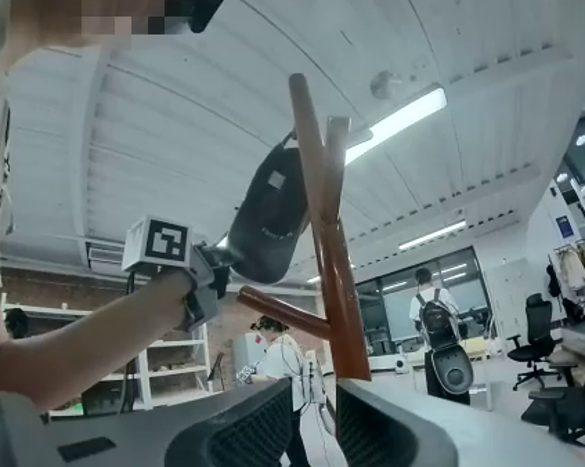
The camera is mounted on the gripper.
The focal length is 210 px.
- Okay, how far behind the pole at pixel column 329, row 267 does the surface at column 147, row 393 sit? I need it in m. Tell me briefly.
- It's 1.85 m deeper.
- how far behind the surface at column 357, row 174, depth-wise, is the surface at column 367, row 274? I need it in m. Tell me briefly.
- by 2.86 m
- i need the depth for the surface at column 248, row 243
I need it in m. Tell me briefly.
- Depth: 0.38 m.
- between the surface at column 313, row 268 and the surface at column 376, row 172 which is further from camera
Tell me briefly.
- The surface at column 313, row 268.
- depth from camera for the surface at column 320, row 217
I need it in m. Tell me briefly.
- About 0.20 m from the camera.
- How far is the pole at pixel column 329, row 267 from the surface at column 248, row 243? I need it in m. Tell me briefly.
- approx 0.23 m
